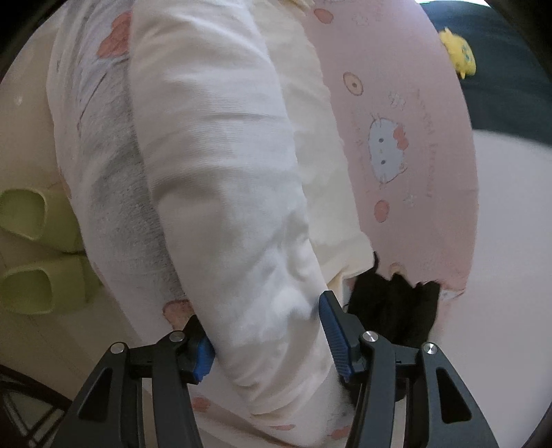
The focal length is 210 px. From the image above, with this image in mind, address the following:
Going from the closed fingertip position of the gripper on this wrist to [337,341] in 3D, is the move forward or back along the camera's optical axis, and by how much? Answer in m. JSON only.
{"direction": "back", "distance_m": 0.044}

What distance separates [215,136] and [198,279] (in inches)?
2.07

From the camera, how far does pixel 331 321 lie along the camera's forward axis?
0.097 meters

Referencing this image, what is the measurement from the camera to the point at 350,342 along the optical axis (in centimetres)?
7.4

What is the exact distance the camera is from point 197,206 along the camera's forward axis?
0.229 ft

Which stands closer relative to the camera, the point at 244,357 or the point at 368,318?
the point at 244,357

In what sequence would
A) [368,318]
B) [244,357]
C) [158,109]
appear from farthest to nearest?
[368,318] > [244,357] > [158,109]

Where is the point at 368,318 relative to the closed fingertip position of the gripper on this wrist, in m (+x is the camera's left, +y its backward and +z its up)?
(-0.158, -0.185, -0.106)

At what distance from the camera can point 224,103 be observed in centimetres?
6.8

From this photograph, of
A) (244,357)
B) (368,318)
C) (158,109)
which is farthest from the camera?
(368,318)

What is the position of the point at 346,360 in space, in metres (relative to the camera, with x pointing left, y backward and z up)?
(-0.029, -0.070, -0.050)

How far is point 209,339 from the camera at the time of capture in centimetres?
8.1

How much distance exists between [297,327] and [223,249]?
65 millimetres

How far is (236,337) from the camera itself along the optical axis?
0.082m

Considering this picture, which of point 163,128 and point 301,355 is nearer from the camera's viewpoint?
point 163,128

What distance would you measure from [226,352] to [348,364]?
0.170 ft

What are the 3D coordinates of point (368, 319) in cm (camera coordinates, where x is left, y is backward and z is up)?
(-16.1, -31.4, -14.4)

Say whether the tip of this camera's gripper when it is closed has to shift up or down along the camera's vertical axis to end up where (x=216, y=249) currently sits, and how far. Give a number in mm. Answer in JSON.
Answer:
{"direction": "up", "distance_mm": 31}

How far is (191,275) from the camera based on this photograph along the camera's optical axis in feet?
0.247

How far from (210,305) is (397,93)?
57.0cm

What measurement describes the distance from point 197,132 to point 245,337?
8.4 centimetres

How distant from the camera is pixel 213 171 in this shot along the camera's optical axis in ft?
0.223

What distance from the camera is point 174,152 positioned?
0.210 feet

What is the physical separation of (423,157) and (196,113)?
545mm

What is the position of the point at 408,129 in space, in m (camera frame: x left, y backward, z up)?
(-0.324, -0.391, 0.254)

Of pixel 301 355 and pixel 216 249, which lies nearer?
pixel 216 249

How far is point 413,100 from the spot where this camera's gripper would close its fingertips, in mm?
555
